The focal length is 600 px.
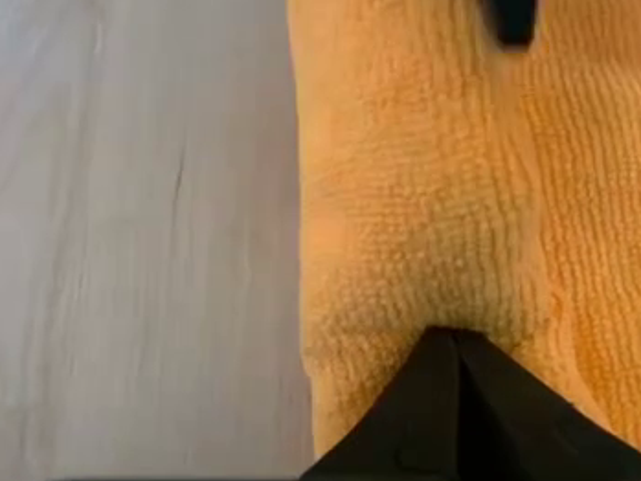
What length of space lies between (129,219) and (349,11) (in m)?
0.062

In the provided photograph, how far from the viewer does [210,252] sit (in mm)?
125

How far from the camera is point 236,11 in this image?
14.0 cm

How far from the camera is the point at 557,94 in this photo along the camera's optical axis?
0.117 metres

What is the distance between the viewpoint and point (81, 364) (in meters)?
0.122

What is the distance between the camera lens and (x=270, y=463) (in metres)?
0.112

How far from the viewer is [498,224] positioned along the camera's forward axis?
0.310ft

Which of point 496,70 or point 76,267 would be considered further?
point 76,267

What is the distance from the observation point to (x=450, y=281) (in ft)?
0.317

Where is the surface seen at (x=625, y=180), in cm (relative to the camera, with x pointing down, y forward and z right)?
(-1.2, 11.0, 6.0)

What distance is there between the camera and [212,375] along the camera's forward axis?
0.388 ft

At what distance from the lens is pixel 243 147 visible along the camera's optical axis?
13.1 centimetres

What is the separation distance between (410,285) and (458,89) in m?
0.034

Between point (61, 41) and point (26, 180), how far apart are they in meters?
0.034

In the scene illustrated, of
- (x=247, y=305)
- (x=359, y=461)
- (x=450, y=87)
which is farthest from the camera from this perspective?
(x=247, y=305)

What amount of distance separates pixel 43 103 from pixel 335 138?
7.2cm

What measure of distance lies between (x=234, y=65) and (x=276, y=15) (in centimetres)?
1.5

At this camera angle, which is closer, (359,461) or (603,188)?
(359,461)

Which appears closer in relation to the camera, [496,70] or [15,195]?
[496,70]

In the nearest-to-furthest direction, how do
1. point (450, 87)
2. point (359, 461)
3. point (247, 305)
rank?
1. point (359, 461)
2. point (450, 87)
3. point (247, 305)

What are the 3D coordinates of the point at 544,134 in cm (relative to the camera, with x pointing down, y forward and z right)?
(-2.1, 11.5, 4.5)

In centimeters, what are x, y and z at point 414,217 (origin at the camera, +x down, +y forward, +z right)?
(-0.4, 9.7, 1.6)

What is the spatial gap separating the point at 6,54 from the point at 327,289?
0.096m
